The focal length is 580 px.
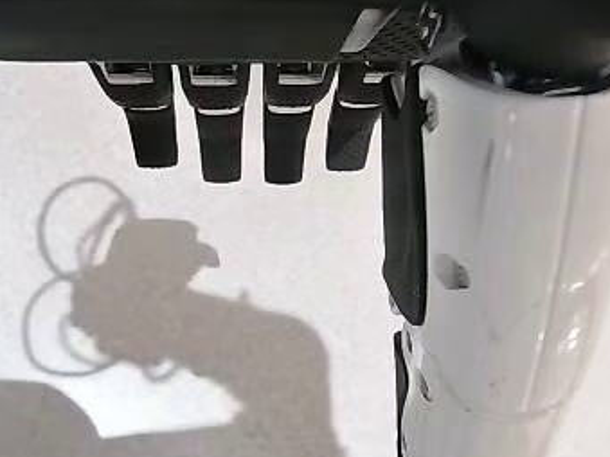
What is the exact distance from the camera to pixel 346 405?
412 mm

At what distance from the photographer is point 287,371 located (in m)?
0.409

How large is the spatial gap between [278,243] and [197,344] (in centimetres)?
9.1

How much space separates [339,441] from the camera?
40.8 cm

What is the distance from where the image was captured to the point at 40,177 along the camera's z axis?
1.300 feet

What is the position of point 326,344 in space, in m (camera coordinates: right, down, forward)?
(0.014, 0.082, 0.416)

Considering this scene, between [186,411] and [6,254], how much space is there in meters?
0.163

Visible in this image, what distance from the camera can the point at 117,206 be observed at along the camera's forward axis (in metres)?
0.404

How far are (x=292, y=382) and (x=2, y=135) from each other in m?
0.267

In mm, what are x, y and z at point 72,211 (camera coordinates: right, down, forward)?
(-163, -12, 398)

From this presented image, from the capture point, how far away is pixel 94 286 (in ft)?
1.292

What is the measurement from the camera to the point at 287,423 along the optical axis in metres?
0.404

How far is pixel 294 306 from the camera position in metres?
0.416

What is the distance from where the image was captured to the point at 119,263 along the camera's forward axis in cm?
39.9

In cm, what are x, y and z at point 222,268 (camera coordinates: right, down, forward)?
(-5.9, 2.9, 41.1)
